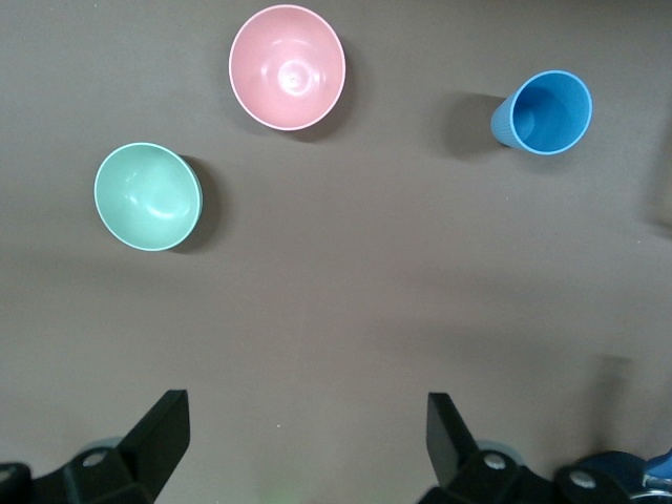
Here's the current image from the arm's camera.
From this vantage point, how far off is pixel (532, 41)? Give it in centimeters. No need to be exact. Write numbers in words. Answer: Forty-nine centimetres
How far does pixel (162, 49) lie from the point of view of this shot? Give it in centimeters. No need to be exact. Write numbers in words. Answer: Fifty-two centimetres
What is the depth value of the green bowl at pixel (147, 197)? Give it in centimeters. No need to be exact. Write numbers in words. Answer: Fifty-six centimetres
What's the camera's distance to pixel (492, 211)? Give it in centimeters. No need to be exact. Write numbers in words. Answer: Fifty-four centimetres
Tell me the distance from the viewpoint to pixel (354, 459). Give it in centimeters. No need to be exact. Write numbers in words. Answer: Sixty-three centimetres
